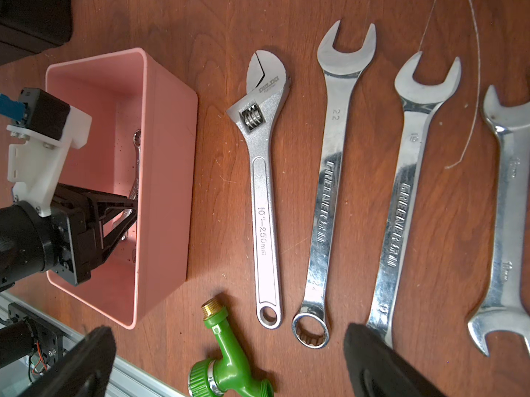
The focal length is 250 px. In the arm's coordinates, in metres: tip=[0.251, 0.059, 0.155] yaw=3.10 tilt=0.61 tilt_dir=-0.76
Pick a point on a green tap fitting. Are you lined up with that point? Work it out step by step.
Green tap fitting: at (214, 376)
Going straight down, the gripper lands at: (308, 253)
Error right in the image ≈ -0.088 m
Error up in the image ≈ -0.129 m
Image right, in the arm's axes = (cos(yaw), sin(yaw)) = (cos(3.10), sin(3.10)) = (-0.999, 0.042)
Image up, in the arm's axes = (-sin(yaw), cos(yaw)) = (-0.042, -0.999)
Move = error right × image right + error up × image up = -0.088 × (-0.999, 0.042) + (-0.129) × (-0.042, -0.999) = (0.093, 0.125) m
New position = tip + move = (0.251, 0.059) + (0.093, 0.125) = (0.344, 0.184) m
Distance to move = √(0.093² + 0.125²) = 0.156 m
Lined up (within 0.02 m)? 0.156 ≥ 0.02, so no
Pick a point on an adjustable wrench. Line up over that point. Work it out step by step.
Adjustable wrench: at (253, 113)
Going straight down, the gripper lands at: (308, 253)
Error right in the image ≈ -0.052 m
Error up in the image ≈ 0.116 m
Image right, in the arm's axes = (cos(yaw), sin(yaw)) = (cos(3.10), sin(3.10)) = (-0.999, 0.042)
Image up, in the arm's axes = (-sin(yaw), cos(yaw)) = (-0.042, -0.999)
Move = error right × image right + error up × image up = -0.052 × (-0.999, 0.042) + 0.116 × (-0.042, -0.999) = (0.047, -0.118) m
New position = tip + move = (0.251, 0.059) + (0.047, -0.118) = (0.298, -0.059) m
Distance to move = √(0.047² + (-0.118)²) = 0.127 m
Lined up before moving (within 0.02 m)? 0.127 ≥ 0.02, so no
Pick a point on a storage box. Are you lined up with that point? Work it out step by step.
Storage box: at (118, 87)
Going straight down, the gripper lands at: (308, 253)
Error right in the image ≈ -0.218 m
Error up in the image ≈ 0.159 m
Image right, in the arm's axes = (cos(yaw), sin(yaw)) = (cos(3.10), sin(3.10)) = (-0.999, 0.042)
Image up, in the arm's axes = (-sin(yaw), cos(yaw)) = (-0.042, -0.999)
Move = error right × image right + error up × image up = -0.218 × (-0.999, 0.042) + 0.159 × (-0.042, -0.999) = (0.211, -0.168) m
New position = tip + move = (0.251, 0.059) + (0.211, -0.168) = (0.462, -0.109) m
Distance to move = √(0.211² + (-0.168)²) = 0.270 m
Lined up (within 0.02 m)? 0.270 ≥ 0.02, so no
